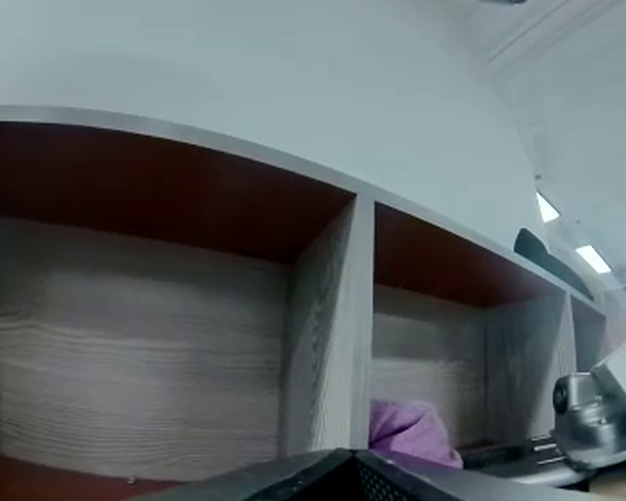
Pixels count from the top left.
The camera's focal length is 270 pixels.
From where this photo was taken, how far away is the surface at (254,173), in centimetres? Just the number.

15.0

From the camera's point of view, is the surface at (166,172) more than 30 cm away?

no

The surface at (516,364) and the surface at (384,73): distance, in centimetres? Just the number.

57.4

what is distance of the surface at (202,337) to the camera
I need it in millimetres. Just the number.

218

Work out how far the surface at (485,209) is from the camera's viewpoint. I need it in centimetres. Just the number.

47.4

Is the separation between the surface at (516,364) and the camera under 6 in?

no

